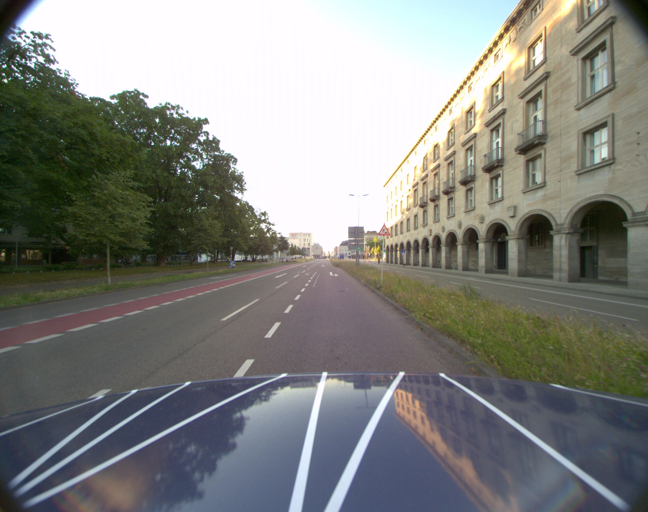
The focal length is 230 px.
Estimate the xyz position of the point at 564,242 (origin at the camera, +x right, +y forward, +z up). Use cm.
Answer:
(1487, 1412, 101)

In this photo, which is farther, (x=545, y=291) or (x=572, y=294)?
(x=545, y=291)

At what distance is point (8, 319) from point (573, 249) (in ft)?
85.2

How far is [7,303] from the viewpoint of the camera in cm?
885

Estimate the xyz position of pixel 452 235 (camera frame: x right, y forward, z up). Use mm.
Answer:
(15634, 27932, 2787)

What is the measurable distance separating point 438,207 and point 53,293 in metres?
36.3

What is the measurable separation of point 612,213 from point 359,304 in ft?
62.1

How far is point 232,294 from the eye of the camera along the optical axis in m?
10.8

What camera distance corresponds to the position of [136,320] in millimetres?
6455

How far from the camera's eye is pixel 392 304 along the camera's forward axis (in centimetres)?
700

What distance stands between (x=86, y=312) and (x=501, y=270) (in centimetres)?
3059

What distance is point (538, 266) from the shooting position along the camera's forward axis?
19606mm

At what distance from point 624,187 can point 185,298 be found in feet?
70.5

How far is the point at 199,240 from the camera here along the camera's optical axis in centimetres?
2296

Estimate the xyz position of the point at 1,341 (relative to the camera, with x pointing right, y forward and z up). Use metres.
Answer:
(-7.10, 4.99, -1.82)

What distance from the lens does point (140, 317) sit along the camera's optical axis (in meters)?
6.86

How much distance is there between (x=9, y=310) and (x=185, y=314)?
646 cm

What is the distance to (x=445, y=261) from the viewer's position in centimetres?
2854

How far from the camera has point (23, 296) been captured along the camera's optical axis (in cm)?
1017

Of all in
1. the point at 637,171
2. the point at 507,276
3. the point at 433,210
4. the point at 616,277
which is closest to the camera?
the point at 637,171

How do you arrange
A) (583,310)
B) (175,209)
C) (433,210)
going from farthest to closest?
(433,210) > (175,209) > (583,310)

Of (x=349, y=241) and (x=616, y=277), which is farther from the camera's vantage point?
(x=349, y=241)

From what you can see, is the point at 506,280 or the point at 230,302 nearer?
the point at 230,302
